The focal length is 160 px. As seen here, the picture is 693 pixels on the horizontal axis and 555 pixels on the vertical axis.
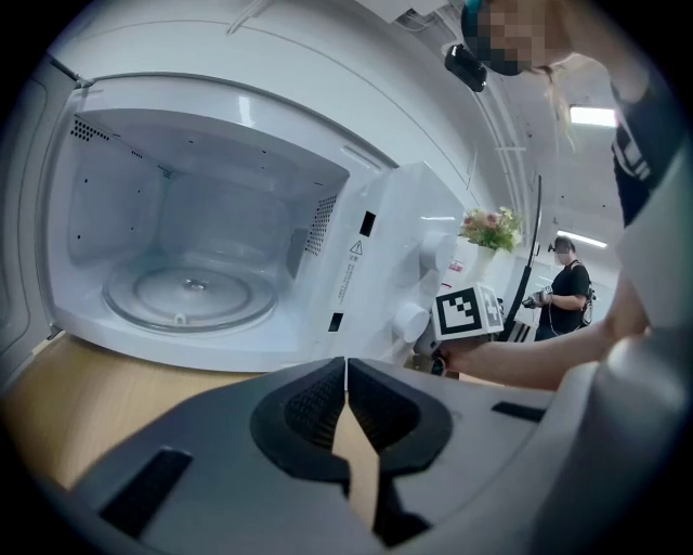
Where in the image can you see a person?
[565, 287]

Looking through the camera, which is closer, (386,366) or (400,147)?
(386,366)

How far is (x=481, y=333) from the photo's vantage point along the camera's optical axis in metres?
0.150

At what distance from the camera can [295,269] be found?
0.225 metres

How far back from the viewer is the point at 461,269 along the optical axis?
1545 mm

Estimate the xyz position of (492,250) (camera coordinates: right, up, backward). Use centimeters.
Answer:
(41.8, 7.6, -37.1)

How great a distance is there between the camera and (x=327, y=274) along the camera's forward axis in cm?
14.7

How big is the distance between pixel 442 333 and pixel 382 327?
0.096 m

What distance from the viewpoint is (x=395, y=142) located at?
1004 mm

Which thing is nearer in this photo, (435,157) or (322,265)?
(322,265)

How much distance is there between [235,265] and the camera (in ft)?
1.065

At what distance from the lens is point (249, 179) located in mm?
251

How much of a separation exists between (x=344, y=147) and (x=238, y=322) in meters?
0.201

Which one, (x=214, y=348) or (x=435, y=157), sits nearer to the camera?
(x=214, y=348)

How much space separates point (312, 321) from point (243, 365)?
8.4 cm

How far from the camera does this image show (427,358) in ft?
0.683

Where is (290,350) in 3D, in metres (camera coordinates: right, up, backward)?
(-0.056, -0.076, -0.157)

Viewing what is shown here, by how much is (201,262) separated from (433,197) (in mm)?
409
